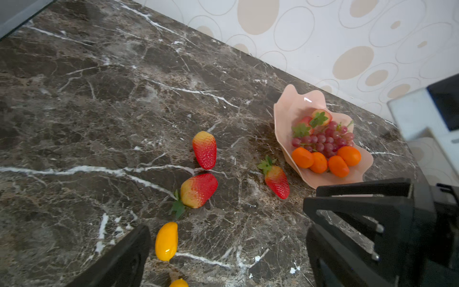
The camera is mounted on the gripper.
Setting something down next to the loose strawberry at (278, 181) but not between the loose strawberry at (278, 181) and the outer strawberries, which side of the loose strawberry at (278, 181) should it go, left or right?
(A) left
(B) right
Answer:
(B)
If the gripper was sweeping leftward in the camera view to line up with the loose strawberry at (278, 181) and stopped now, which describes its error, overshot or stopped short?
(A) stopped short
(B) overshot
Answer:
(B)
